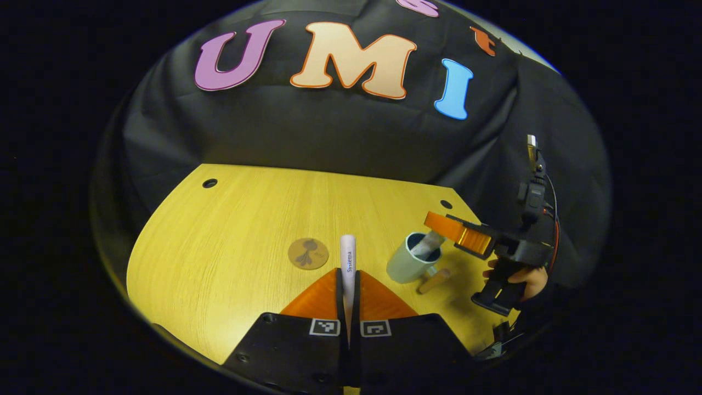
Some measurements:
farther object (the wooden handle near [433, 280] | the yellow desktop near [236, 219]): the yellow desktop
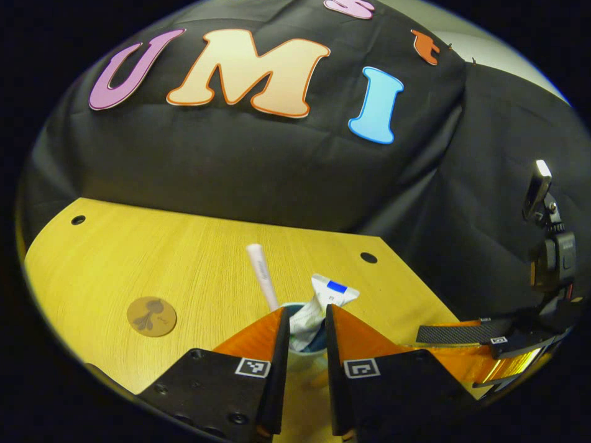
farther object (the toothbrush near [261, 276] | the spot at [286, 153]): the spot at [286, 153]
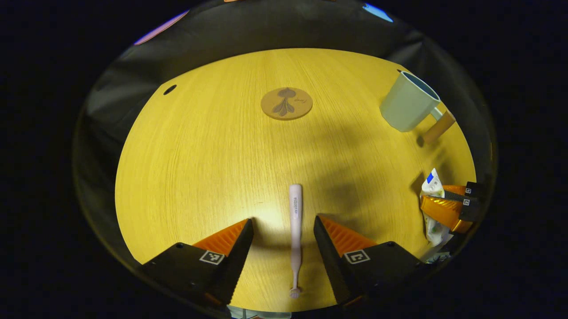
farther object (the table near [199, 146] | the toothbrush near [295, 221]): the table
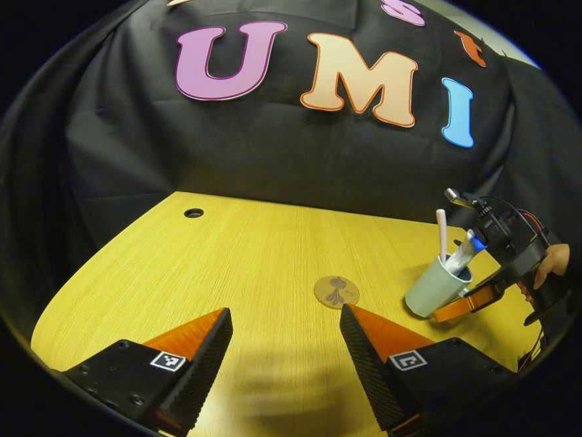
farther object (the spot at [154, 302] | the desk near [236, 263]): the desk near [236, 263]
